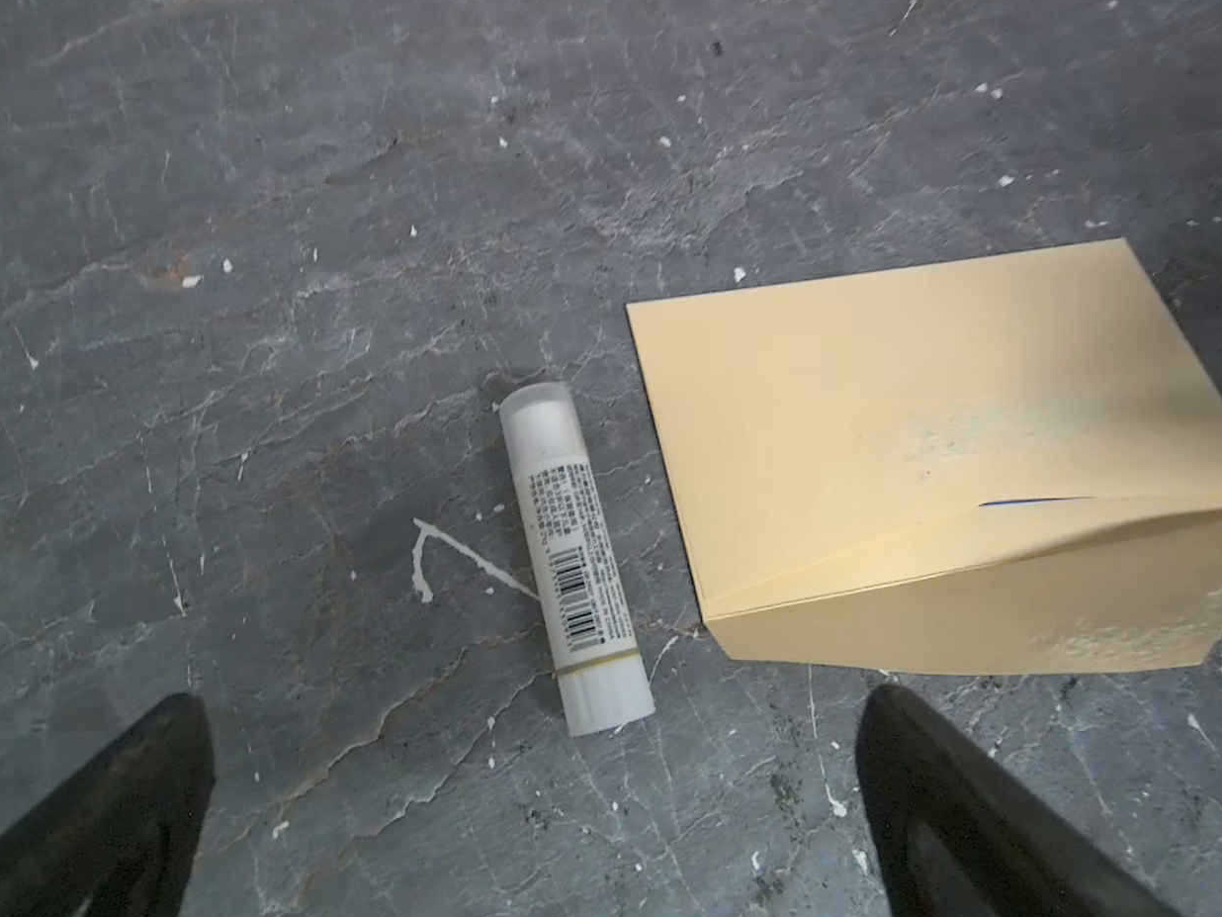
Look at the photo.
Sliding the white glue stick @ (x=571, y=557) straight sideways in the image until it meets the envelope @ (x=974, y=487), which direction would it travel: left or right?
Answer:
right
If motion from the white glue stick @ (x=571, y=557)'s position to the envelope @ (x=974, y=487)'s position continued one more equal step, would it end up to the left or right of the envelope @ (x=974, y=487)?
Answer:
right
